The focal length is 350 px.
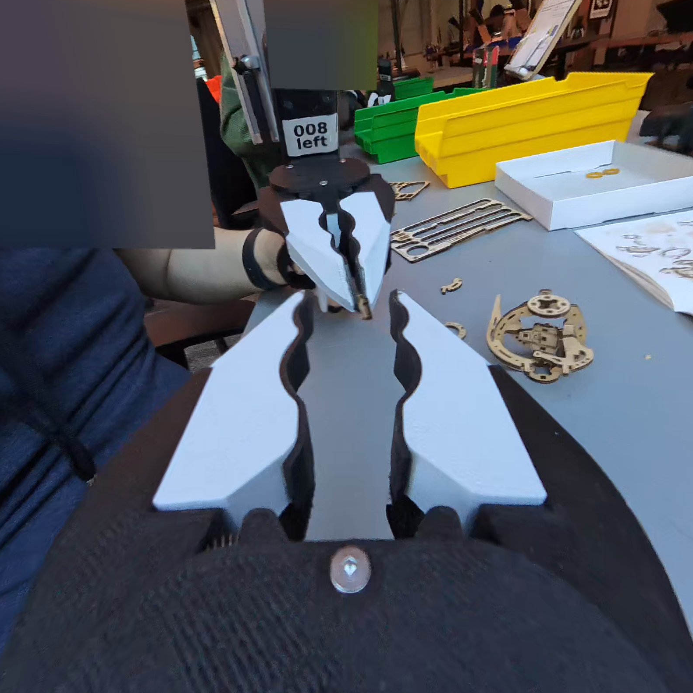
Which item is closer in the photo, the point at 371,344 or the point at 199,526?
the point at 199,526

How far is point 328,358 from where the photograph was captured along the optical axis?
0.291 metres

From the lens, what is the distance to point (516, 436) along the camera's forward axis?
0.245 ft

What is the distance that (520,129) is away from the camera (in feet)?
1.573

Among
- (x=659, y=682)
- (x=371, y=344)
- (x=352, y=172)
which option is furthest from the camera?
(x=371, y=344)

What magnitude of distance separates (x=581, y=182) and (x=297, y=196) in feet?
1.436

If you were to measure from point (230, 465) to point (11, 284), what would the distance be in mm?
247

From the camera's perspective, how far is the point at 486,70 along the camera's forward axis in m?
0.961

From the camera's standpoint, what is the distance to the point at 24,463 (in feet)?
0.695

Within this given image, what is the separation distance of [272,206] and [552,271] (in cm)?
26.0

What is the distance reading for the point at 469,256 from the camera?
37.0 centimetres

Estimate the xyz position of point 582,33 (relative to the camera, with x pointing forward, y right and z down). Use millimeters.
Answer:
(3317, 2438, -3231)

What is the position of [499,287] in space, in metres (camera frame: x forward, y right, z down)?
(0.316, 0.142, -0.056)

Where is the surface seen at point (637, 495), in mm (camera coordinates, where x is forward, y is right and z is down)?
(168, 139, 69)

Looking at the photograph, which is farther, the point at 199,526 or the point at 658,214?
the point at 658,214

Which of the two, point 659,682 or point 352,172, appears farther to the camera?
point 352,172

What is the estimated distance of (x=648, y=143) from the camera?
1.730 feet

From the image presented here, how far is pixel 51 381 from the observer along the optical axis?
0.240 metres

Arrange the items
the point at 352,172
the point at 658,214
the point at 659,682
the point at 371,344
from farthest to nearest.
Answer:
the point at 658,214
the point at 371,344
the point at 352,172
the point at 659,682

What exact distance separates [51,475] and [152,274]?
25.3cm

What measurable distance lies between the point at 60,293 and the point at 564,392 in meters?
0.347

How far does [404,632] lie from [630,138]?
80.5 cm

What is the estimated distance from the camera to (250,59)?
0.675 metres
